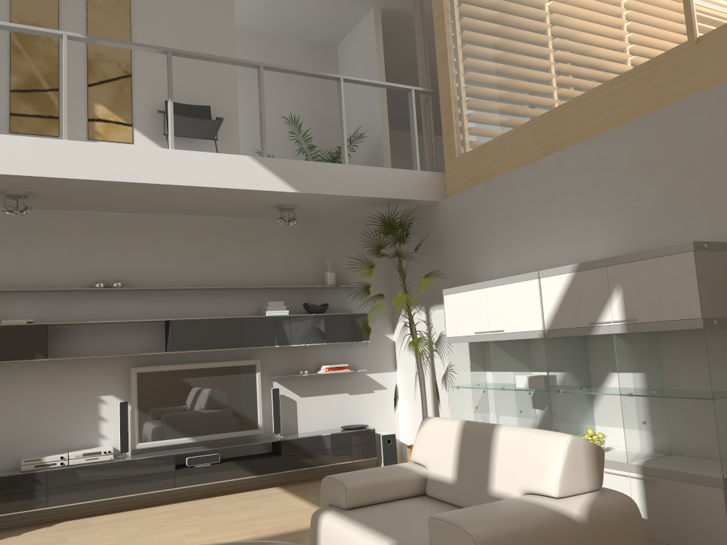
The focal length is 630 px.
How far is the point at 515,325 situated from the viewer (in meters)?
4.70

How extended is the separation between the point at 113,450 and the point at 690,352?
475 cm

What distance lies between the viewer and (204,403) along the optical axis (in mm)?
5993

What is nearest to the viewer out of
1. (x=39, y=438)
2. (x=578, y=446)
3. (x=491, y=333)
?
(x=578, y=446)

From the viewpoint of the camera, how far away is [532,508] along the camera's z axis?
8.70 ft

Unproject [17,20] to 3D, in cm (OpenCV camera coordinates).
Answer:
(-317, -231, 577)

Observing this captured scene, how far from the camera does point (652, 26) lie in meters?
4.24

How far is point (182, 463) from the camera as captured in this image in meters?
5.91

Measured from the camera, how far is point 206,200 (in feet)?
18.7

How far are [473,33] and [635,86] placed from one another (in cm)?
207

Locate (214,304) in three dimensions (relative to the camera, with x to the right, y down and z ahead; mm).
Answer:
(-1477, 314, 6254)

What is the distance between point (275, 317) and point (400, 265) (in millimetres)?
1331

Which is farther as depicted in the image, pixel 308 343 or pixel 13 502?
pixel 308 343

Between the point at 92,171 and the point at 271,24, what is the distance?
398 centimetres

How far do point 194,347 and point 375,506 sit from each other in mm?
2930

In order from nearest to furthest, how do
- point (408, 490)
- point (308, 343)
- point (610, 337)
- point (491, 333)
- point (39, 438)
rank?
point (408, 490), point (610, 337), point (491, 333), point (39, 438), point (308, 343)

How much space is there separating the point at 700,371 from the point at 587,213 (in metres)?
1.36

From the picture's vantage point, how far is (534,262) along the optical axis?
5091mm

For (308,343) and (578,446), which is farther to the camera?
(308,343)

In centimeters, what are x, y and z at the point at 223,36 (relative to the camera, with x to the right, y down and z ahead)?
(-148, -250, 668)

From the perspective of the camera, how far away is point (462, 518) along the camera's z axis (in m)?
2.56

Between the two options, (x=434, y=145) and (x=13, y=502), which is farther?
(x=434, y=145)

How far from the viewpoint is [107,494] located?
532cm
